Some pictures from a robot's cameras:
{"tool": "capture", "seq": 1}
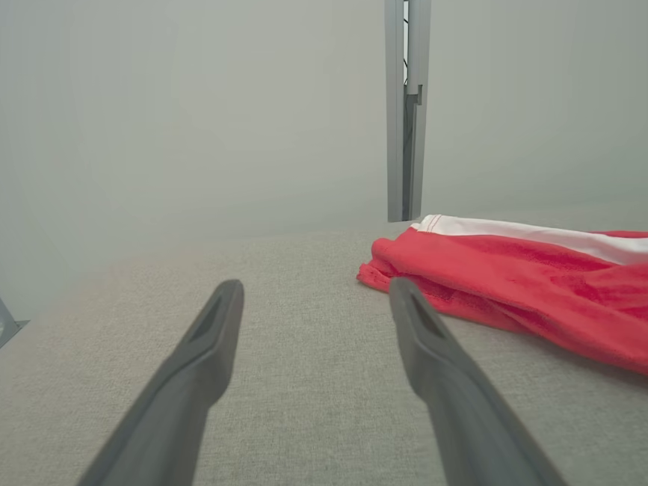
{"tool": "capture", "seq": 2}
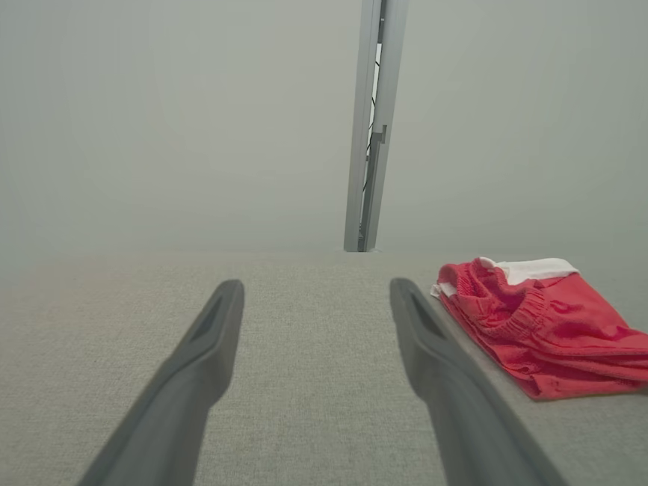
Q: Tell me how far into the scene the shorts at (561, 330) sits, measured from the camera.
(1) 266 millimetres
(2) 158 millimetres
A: 1
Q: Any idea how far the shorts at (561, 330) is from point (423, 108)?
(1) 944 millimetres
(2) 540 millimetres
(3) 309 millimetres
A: 2
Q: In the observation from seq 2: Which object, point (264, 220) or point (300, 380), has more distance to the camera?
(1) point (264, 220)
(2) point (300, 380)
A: 1
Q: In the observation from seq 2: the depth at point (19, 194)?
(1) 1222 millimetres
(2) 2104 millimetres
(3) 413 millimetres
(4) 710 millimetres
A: 4
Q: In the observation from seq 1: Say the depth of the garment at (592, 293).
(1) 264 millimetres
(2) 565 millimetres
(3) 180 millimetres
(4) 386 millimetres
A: 1
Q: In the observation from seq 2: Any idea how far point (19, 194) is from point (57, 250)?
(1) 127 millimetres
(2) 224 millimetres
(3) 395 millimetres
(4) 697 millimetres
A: 1
